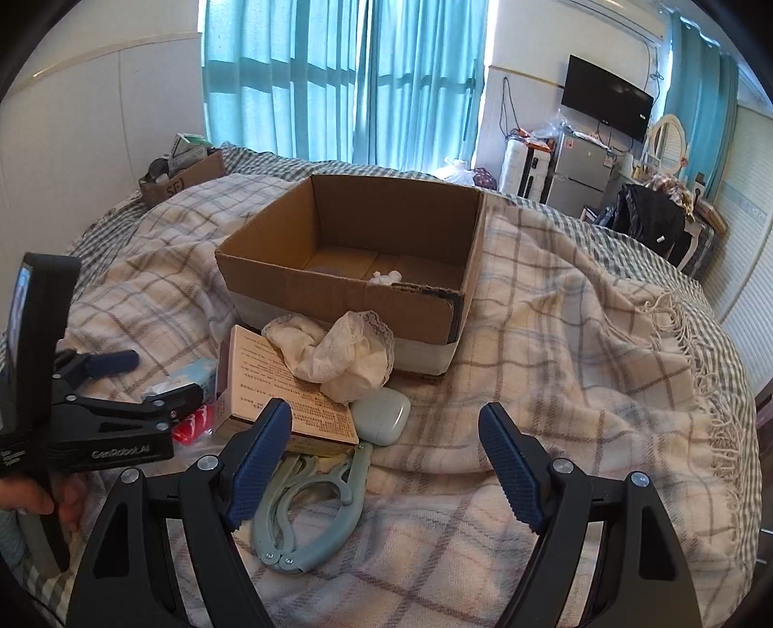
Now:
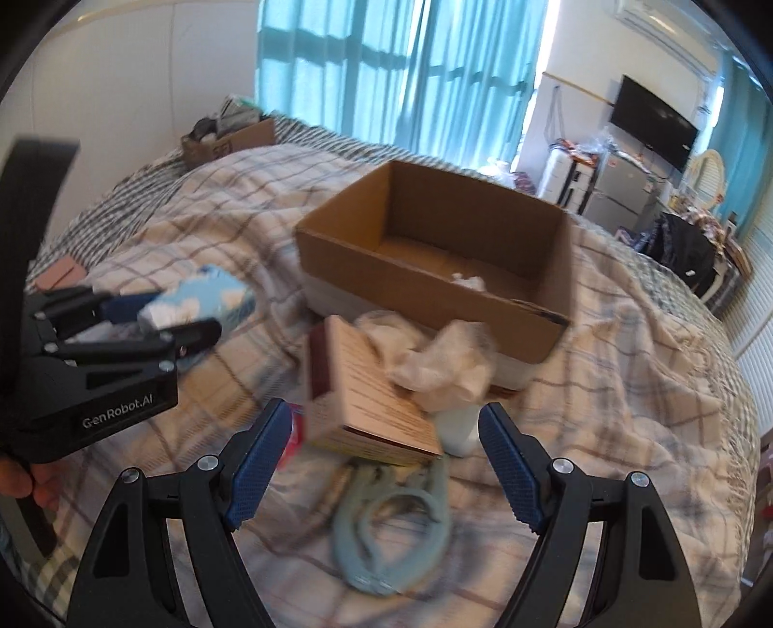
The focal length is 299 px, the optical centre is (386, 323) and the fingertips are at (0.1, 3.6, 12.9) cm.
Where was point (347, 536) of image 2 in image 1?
[265, 520]
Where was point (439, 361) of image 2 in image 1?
[331, 352]
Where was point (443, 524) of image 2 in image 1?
[352, 508]
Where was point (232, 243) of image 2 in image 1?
[179, 274]
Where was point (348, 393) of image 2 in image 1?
[240, 389]
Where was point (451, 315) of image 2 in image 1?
[347, 309]
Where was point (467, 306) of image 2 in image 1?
[368, 299]
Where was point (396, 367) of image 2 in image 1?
[299, 364]
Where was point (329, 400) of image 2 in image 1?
[224, 397]
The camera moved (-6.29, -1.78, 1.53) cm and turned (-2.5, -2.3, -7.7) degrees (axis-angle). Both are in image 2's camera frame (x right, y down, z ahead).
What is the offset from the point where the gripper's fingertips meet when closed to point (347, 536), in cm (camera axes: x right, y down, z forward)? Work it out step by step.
Match in image 1: (265, 520)
Lens distortion: too large to triangulate
Estimated depth ~ 13.8 cm
Right of the camera ~ -2.2 cm
Down from the camera ~ 12.2 cm
Offset = (right, down, depth) - fingertips = (-2.2, 12.2, 13.8) - (0.1, 3.6, 12.9) = (-2.3, 8.6, 0.9) cm
Would the fingertips close on that exact spot? no
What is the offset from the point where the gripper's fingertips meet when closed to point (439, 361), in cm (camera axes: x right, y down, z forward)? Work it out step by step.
Match in image 1: (331, 352)
Lens distortion: small
Without the rotation = (331, 352) rotated by (2.5, 2.3, 7.7) degrees = (341, 332)
Disparity in x = 341 - 439 = -98 px
Pixels from centre = 341 - 386 = -45 px
Depth = (focal length * move right - pixels from centre * move ahead) / disparity = (299 * (-6.29) - (-45) * 1.53) / (-98) = (-1880.71 - (-68.85)) / (-98) = -1811.86 / (-98) = 18.5 cm
Right of the camera = (x - centre x) * depth / focal length = (439 - 386) * 18.5 / 299 = 3.3 cm
Down from the camera = (y - centre y) * depth / focal length = (361 - 323) * 18.5 / 299 = 2.4 cm
Offset = (right, down, depth) - fingertips = (3.3, 2.4, 18.5) - (0.1, 3.6, 12.9) = (3.2, -1.2, 5.6) cm
Would the fingertips close on that exact spot? no
